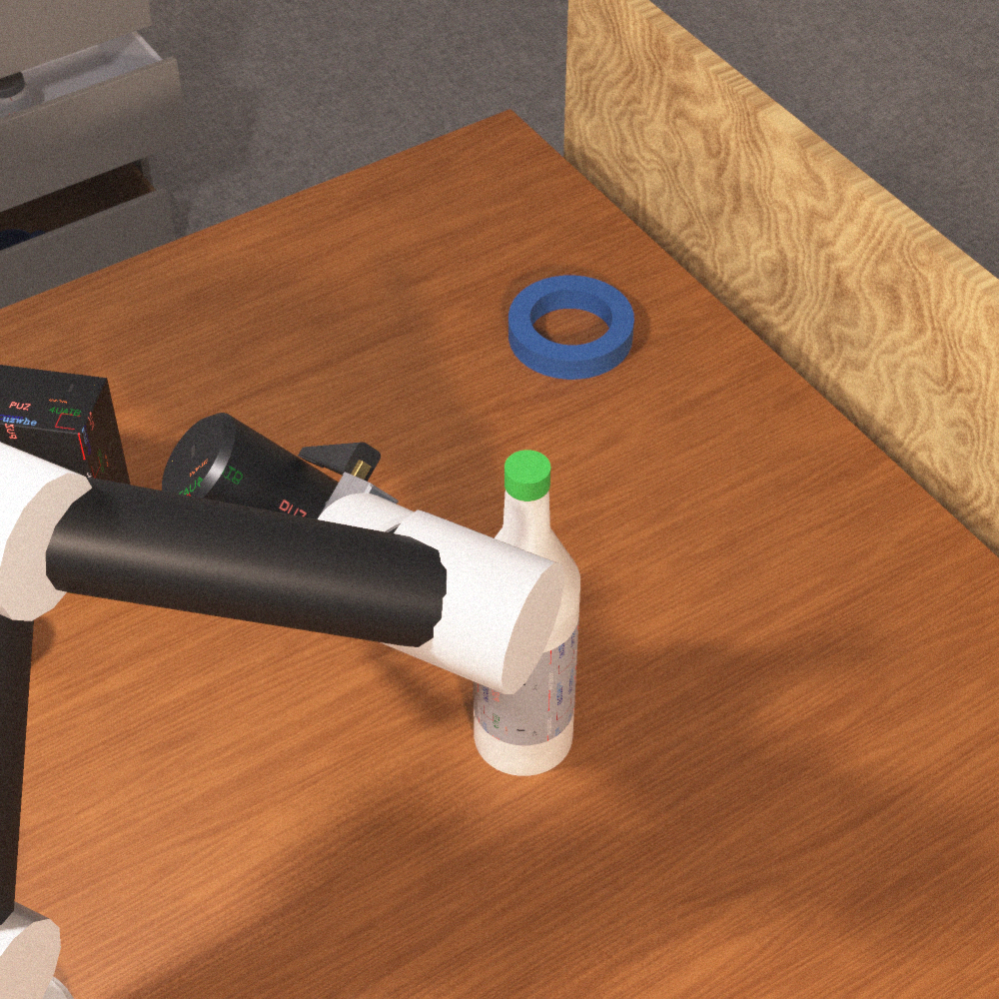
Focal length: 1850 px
Operator: I'd like the distance from the camera to the spot at pixel (335, 704). I need it in m.
Robot: 1.44 meters
Operator: Guess how far the spot at pixel (233, 574) is from the lens. I need it in m.
Robot: 1.02 meters
Operator: What distance separates the spot at pixel (167, 372) from the camera? I need it in m.
Robot: 1.69 meters
Operator: If I'm looking through this camera, how far away is the spot at pixel (609, 291)? I need it in m.
Robot: 1.73 meters
